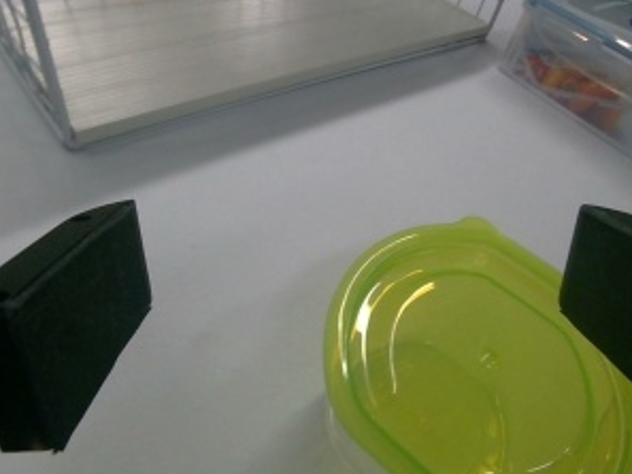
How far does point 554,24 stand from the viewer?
355 mm

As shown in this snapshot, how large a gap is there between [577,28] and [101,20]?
1.157 ft

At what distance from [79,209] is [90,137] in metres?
0.05

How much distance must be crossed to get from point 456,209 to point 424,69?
0.559 feet

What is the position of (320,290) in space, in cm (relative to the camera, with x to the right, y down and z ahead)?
(0.2, 2.6, 22.4)

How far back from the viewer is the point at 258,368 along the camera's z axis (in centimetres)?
19.2

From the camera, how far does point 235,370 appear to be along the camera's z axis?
0.624 feet

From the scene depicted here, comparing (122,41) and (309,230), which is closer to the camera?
(309,230)

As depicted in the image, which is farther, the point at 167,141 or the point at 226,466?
the point at 167,141

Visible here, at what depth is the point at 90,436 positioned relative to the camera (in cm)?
16.4

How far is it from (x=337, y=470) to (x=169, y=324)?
9.0cm

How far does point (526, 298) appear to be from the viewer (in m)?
0.17

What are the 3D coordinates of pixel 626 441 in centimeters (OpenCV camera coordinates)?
(9.6, 6.3, 14.0)

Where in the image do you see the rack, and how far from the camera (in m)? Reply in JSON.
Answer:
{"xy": [9, 52], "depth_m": 0.294}

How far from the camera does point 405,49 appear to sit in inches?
15.15

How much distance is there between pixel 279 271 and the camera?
0.23 metres

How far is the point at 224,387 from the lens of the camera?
18.4 centimetres

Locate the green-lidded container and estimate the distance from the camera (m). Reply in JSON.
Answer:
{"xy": [469, 362], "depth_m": 0.193}

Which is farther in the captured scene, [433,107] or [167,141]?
[433,107]
